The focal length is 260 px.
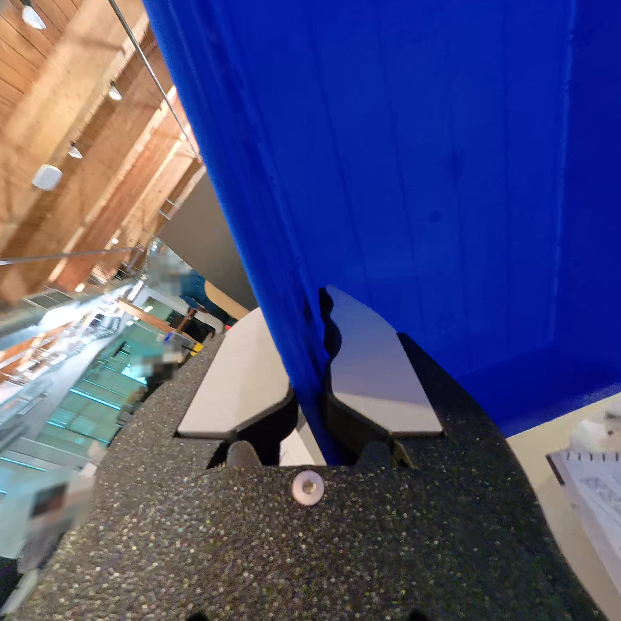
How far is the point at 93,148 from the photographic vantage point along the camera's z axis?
355.9 cm

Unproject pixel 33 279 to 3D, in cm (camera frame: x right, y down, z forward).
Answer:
(-407.3, -45.0, 383.5)

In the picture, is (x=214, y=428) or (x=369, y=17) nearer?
(x=214, y=428)

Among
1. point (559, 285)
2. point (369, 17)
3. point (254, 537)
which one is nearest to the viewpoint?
point (254, 537)

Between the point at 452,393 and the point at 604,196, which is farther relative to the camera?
the point at 604,196

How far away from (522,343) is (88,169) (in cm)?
509.4

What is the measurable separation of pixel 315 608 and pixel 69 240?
526.5 cm

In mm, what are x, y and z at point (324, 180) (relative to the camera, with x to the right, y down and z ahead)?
(8, -75, 150)

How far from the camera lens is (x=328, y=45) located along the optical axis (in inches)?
5.17

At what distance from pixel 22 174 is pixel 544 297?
13.232 ft

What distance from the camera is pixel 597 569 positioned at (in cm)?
20.8

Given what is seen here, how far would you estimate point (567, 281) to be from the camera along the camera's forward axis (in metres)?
0.192

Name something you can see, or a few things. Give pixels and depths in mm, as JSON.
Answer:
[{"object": "blue plastic bin", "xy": [420, 168], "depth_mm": 157}]

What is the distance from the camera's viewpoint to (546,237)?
18.6 centimetres

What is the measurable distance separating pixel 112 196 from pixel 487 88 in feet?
19.974

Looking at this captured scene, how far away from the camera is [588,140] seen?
0.510ft

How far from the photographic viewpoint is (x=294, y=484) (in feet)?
0.166

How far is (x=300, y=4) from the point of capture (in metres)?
0.125
